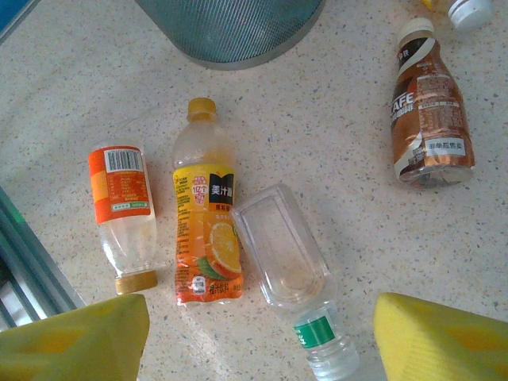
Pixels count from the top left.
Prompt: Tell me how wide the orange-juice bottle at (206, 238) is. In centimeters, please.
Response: Around 5.4 cm, I'd say.

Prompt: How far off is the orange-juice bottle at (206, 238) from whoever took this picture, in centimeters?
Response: 27.1 cm, roughly.

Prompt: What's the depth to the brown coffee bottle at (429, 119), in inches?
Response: Depth: 9.8 in.

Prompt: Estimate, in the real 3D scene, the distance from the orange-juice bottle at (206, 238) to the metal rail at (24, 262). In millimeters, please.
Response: The distance is about 285 mm.

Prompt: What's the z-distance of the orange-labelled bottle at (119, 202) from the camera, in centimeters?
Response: Depth: 30.4 cm.

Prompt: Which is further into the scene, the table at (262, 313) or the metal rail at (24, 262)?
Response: The metal rail is further.

